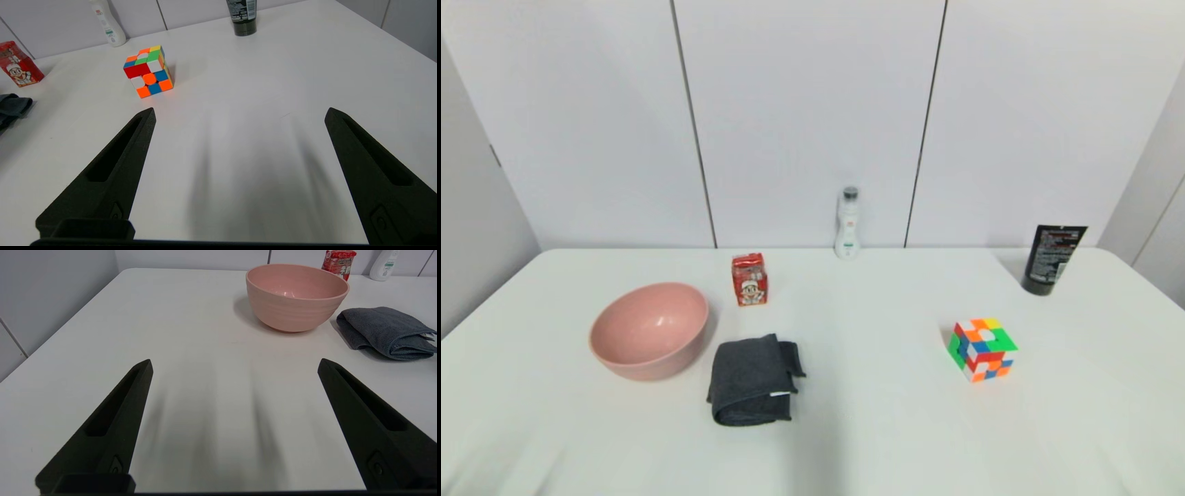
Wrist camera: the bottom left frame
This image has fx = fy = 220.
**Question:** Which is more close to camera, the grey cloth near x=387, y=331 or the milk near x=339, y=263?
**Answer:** grey cloth

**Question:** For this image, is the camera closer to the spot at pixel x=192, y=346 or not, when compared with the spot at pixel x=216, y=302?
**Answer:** Yes

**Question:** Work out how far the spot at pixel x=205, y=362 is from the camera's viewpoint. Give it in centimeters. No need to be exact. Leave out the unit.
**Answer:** 29

